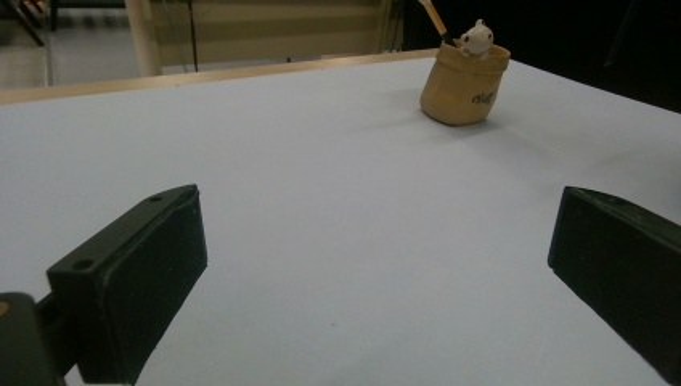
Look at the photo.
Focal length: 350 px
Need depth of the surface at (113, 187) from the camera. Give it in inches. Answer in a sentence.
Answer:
The depth of the surface at (113, 187) is 9.6 inches.
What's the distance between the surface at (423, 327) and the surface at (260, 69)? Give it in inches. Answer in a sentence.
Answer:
The estimated distance from the surface at (260, 69) to the surface at (423, 327) is 18.6 inches.
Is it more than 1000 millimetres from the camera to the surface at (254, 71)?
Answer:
no
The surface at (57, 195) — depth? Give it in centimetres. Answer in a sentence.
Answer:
In this image, the depth of the surface at (57, 195) is roughly 23.0 centimetres.
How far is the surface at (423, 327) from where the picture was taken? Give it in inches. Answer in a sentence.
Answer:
The depth of the surface at (423, 327) is 7.1 inches.
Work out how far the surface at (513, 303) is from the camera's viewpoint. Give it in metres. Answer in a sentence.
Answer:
The estimated depth of the surface at (513, 303) from the camera is 0.199 metres.
